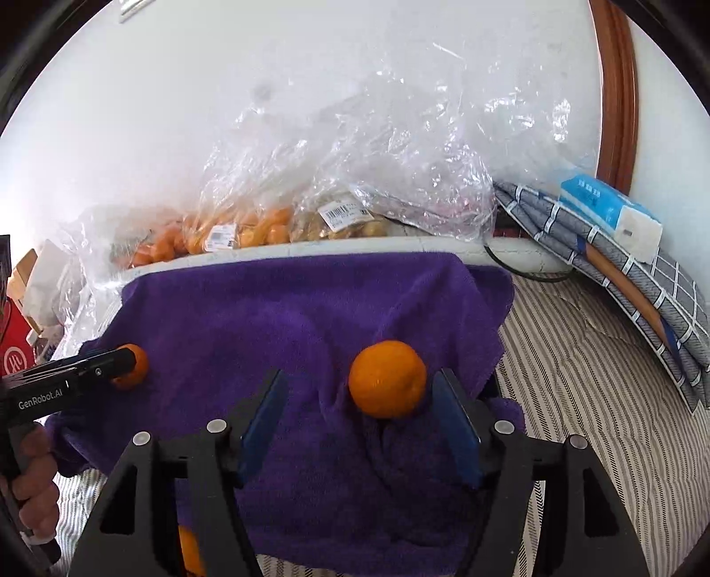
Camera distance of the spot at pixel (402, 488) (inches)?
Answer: Around 4.6 in
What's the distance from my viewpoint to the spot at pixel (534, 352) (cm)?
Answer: Around 17.9 cm
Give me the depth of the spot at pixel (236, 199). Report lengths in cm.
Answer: Around 33.7 cm
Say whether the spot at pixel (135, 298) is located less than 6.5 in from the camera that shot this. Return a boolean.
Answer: False
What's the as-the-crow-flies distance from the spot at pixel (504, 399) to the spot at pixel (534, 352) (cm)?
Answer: Around 8.7 cm
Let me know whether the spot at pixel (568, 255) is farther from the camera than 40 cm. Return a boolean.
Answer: False
